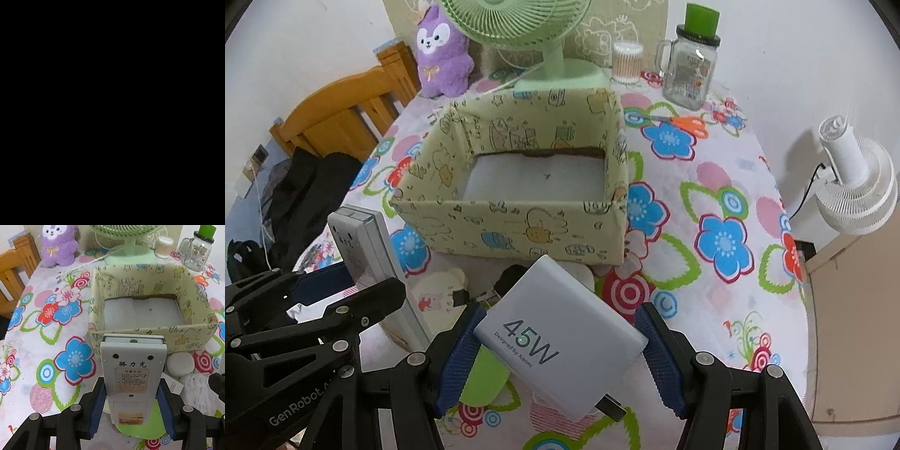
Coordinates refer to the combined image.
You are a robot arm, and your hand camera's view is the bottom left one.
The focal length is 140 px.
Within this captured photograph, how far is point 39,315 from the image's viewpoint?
32.3cm

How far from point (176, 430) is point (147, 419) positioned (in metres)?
0.087

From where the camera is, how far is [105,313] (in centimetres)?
30.1

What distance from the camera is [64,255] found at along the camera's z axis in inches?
15.23

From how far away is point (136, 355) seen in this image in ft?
0.291

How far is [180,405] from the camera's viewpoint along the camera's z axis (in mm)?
73

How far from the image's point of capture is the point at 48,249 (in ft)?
1.191

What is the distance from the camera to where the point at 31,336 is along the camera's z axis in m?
0.294

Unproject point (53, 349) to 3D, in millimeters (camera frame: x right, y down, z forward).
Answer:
(-123, 23, 275)

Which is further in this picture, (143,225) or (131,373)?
(143,225)

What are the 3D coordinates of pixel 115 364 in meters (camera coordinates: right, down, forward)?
(0.002, 0.018, 0.095)

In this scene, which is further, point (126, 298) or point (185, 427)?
point (126, 298)

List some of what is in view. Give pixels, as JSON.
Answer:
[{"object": "box", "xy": [152, 333]}]

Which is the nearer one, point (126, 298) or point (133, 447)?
point (133, 447)

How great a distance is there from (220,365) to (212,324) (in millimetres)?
81

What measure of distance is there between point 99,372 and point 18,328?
24.7cm

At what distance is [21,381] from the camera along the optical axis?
0.244 m

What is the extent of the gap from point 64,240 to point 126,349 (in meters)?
0.442
